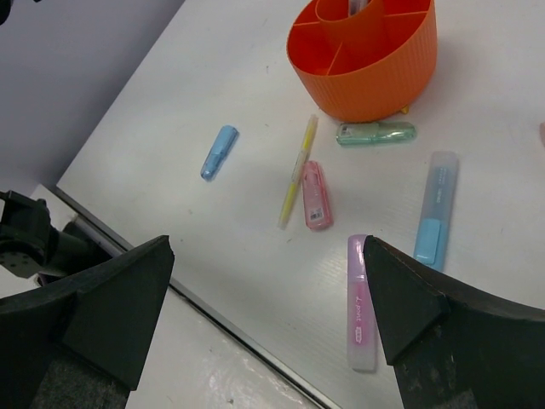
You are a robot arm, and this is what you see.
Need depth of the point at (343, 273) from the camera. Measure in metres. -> 0.327m
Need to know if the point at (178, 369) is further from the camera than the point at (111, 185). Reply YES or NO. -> NO
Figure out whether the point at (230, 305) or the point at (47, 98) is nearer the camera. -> the point at (230, 305)
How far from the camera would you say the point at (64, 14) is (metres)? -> 0.643m
